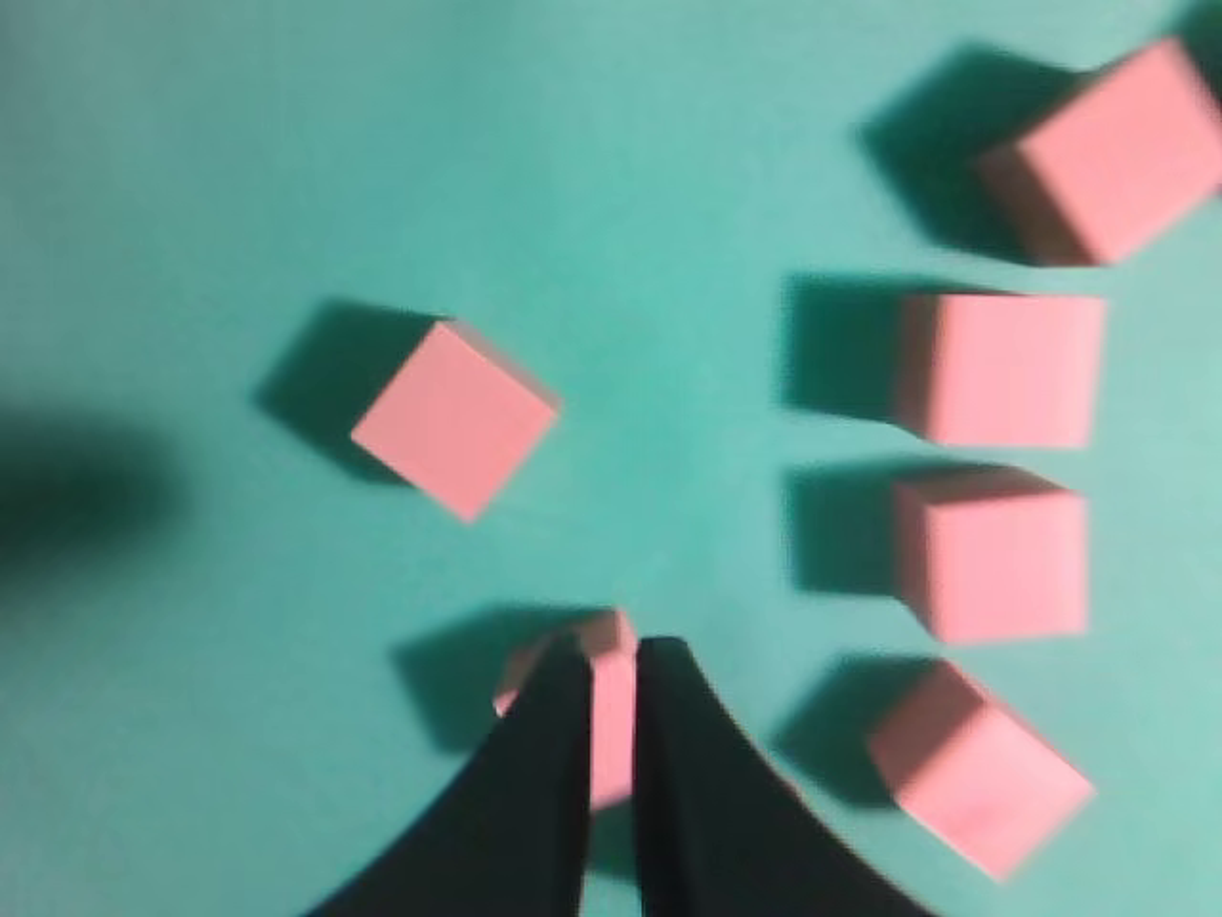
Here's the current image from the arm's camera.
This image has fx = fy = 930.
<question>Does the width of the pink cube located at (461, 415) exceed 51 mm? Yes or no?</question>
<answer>no</answer>
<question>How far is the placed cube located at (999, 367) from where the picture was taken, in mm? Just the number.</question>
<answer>188</answer>
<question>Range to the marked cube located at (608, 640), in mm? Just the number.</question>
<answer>212</answer>
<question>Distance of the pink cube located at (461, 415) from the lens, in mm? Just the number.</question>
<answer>195</answer>
